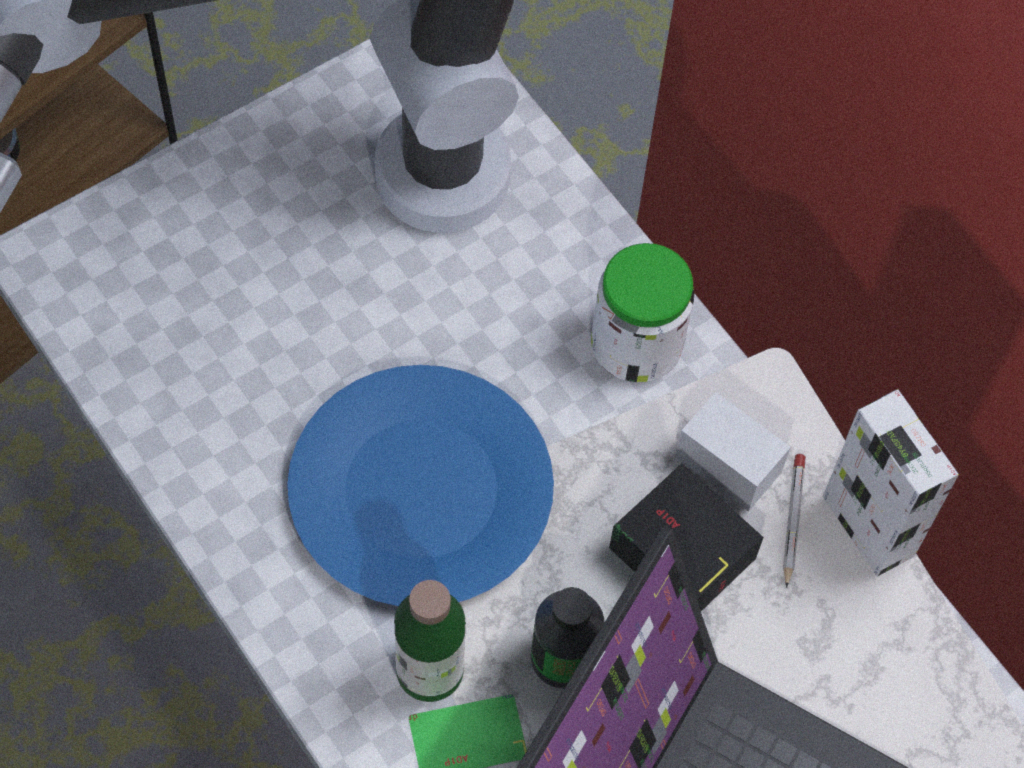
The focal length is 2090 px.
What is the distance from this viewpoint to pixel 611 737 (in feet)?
5.048

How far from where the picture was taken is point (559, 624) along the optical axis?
5.202 feet

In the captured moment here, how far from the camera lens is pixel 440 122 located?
171.2 cm

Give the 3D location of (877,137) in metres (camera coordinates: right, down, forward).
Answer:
(0.360, -0.242, 2.059)

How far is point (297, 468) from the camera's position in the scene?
1.736 metres

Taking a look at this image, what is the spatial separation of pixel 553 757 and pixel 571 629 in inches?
5.69

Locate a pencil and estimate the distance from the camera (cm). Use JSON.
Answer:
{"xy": [793, 516], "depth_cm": 173.8}

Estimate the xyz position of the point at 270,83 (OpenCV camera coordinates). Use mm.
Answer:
(-351, -436, 3041)

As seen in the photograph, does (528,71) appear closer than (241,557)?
No

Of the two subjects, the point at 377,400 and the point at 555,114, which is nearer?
the point at 377,400

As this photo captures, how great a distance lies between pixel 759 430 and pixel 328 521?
36.2 centimetres

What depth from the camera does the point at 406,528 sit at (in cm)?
172.6

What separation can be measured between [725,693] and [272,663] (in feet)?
1.187

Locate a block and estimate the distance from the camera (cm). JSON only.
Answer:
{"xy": [732, 451], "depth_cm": 171.5}

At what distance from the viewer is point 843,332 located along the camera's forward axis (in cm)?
234.6

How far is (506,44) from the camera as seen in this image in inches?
121.53

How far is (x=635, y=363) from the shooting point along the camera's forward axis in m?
1.763

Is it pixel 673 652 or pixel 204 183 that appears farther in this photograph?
pixel 204 183

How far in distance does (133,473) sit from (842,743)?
2.033ft
